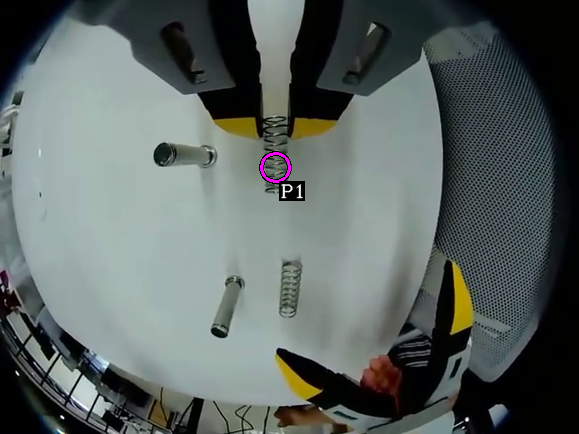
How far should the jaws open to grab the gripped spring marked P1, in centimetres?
1.5 cm.
